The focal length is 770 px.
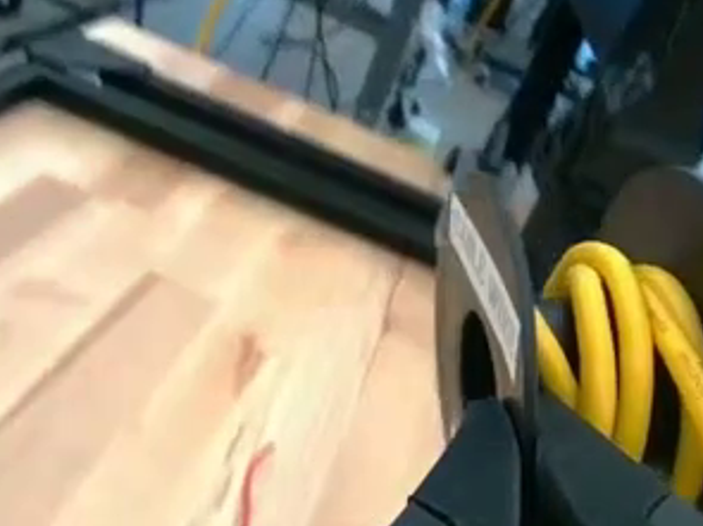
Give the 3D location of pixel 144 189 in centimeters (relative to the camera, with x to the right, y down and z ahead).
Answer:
(-12.3, -4.4, 48.1)

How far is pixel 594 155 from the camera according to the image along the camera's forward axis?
444 millimetres

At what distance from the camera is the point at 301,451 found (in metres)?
0.351

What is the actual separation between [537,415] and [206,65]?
606 millimetres

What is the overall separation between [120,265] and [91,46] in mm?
225

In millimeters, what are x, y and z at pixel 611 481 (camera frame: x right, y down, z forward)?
(26, 22, 73)

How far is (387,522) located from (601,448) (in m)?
0.269

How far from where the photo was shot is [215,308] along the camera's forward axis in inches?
16.20

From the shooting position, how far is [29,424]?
31.8cm

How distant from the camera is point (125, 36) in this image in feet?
2.045

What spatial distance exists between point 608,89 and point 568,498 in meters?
0.409

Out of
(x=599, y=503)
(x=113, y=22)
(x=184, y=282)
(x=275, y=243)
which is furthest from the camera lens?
(x=113, y=22)

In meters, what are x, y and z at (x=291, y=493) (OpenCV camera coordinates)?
(-0.025, 0.099, 0.330)

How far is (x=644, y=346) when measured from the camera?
113 mm

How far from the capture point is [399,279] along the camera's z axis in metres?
0.496

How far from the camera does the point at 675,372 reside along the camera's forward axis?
0.361 feet

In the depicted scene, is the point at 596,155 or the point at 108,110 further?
the point at 108,110

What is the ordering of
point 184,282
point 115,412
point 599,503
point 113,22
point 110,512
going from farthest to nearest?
point 113,22
point 184,282
point 115,412
point 110,512
point 599,503

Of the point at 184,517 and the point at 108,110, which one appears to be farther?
the point at 108,110

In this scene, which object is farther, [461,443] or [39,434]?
[39,434]

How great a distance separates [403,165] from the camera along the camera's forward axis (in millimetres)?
621

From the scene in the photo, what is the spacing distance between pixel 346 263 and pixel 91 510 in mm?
235

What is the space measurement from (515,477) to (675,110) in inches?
15.43
